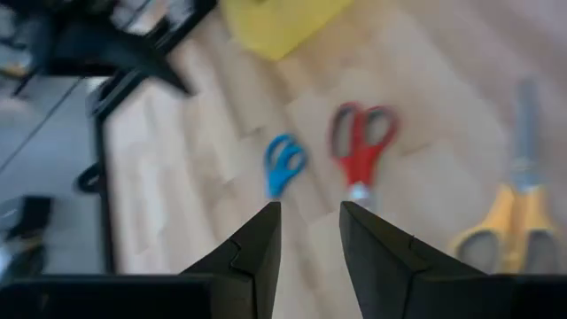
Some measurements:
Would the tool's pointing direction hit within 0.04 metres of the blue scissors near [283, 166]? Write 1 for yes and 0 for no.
0
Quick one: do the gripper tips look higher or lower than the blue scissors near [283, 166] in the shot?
Lower
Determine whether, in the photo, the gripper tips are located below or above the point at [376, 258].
Above
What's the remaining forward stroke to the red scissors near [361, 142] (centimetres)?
20.3 centimetres
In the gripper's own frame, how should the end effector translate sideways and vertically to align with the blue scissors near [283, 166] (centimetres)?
1.4 centimetres to the left / 7.2 centimetres down
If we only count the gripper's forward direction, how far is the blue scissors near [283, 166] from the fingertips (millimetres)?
242 millimetres
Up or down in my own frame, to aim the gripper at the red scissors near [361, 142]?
Down
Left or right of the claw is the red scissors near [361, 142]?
Right
